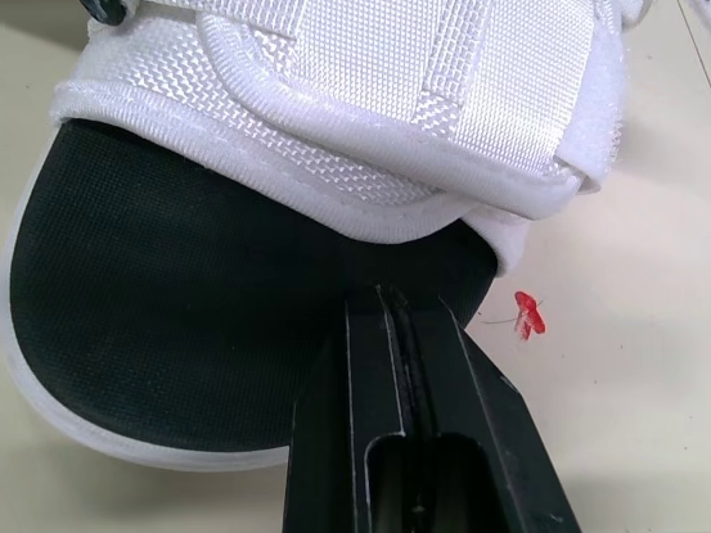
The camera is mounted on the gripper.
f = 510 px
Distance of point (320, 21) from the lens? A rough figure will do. 3 in
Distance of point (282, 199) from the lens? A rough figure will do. 3 in
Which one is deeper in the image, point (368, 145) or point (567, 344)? point (567, 344)
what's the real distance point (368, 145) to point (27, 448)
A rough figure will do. 3 in
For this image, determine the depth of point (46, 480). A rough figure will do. 3 in
